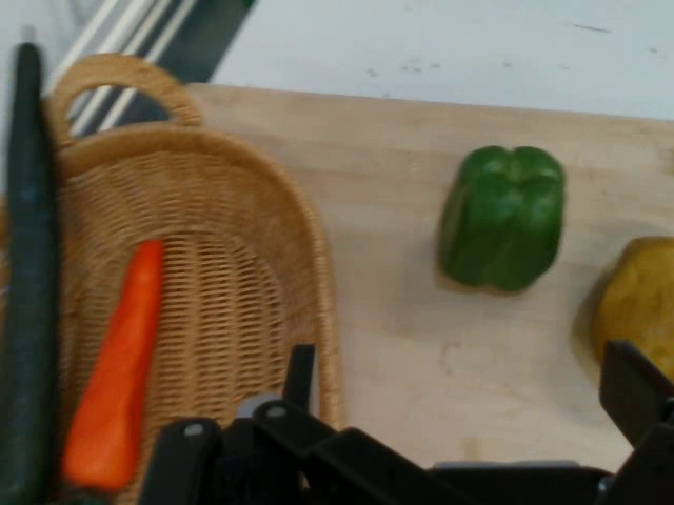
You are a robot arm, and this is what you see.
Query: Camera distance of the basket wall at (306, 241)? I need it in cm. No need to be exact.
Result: Around 39 centimetres.
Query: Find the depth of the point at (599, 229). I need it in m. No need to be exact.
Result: About 0.43 metres.
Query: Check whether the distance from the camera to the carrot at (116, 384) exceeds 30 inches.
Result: No.
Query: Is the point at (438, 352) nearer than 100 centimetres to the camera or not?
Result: Yes.
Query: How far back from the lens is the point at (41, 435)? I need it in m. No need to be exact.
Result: 0.38 metres.
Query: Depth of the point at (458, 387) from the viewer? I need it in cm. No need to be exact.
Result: 41 centimetres.
